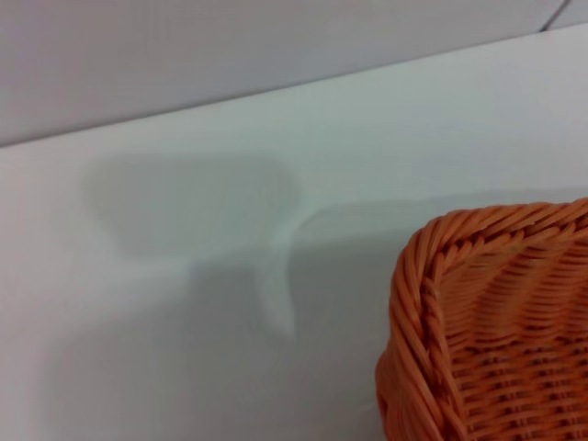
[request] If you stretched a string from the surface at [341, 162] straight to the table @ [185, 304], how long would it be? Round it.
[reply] 11 cm.
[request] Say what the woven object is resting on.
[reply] The woven basket is resting on a white surface.
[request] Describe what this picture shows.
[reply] An orange-brown woven basket sits at the lower right of a plain white surface with soft shadows on it and a greyish wall-like area behind.
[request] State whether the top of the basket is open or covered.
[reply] The top of the basket is open.
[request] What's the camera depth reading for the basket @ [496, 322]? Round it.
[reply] 27 cm.
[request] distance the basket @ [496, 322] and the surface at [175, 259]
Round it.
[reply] 16 cm.
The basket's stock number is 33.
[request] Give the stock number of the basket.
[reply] The basket's stock number is 33.
